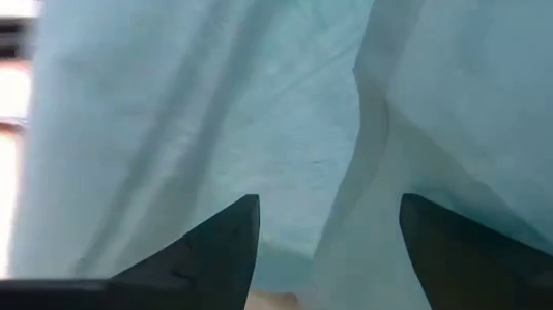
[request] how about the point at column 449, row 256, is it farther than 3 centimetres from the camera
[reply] Yes
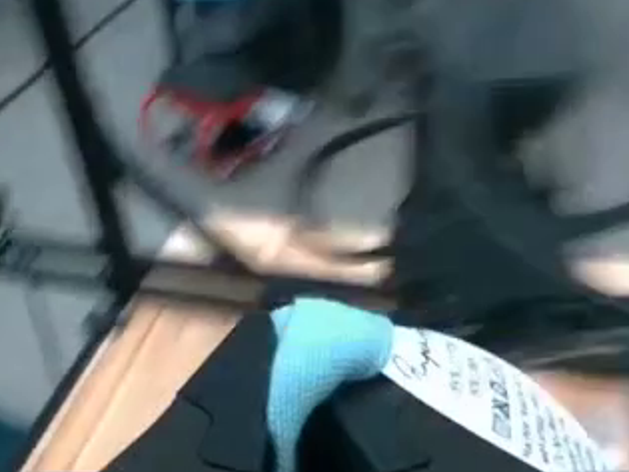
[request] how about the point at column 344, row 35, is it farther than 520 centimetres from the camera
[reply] No
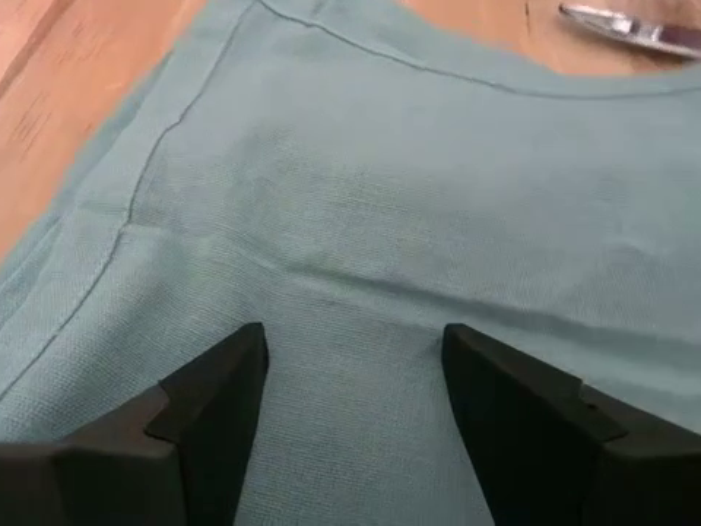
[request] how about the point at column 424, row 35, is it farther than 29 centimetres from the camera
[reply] No
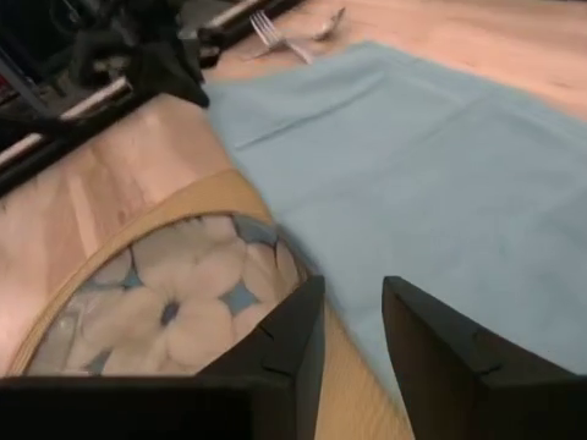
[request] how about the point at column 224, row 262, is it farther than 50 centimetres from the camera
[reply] No
